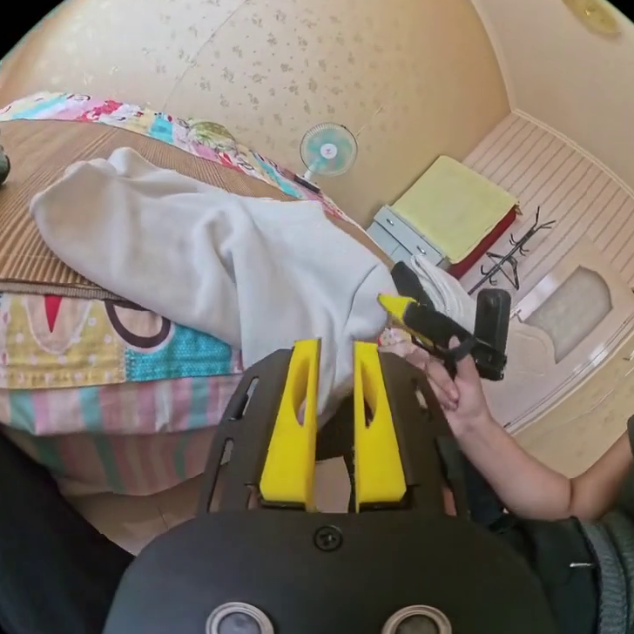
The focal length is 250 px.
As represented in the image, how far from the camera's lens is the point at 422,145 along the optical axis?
87.91 inches

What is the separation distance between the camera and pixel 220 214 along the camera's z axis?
1.305ft

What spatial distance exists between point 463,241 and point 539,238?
3.241 feet

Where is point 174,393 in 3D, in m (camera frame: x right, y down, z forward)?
(-0.170, 0.084, 0.256)

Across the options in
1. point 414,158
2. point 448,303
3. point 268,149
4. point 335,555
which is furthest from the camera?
point 414,158

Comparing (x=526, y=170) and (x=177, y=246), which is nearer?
(x=177, y=246)

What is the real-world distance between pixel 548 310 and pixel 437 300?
7.394 ft

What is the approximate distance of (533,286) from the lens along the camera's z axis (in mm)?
2028

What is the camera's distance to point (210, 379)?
11.34 inches

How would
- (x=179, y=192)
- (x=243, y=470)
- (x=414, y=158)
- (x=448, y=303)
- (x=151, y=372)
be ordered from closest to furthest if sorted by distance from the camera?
(x=243, y=470) < (x=151, y=372) < (x=179, y=192) < (x=448, y=303) < (x=414, y=158)

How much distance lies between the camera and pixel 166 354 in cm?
25.0

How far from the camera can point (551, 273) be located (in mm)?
1893

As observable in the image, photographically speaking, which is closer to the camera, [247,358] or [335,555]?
[335,555]

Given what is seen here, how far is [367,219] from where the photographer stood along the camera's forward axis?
275.6cm

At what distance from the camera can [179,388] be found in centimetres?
26.1

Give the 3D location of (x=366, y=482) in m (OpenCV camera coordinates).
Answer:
(0.013, 0.046, 0.059)

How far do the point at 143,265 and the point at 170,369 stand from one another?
124 millimetres

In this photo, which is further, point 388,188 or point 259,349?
point 388,188

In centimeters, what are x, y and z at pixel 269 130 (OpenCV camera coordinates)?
(-38.2, -141.3, 157.5)

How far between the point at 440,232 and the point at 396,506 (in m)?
2.810

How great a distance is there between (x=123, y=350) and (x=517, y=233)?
10.625 ft

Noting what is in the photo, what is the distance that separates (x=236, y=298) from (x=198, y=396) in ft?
0.430

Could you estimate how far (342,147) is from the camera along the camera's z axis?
62.44 inches
